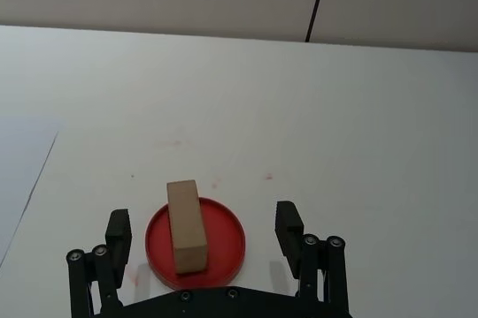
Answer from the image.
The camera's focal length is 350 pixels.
To pick up the stamp, how wide is it across, in centimeters? Tell me briefly.
Answer: Side to side, the width of the stamp is about 1.9 centimetres.
Measure the stamp for me, longest side. Measure in centimeters. Tell me briefly.
Answer: At its longest, the stamp measures roughly 5.9 centimetres.
what is distance of the stamp to the camera
Measure in centimeters. Tell me briefly.
Answer: In camera coordinates, the stamp has a depth of 20.7 centimetres.
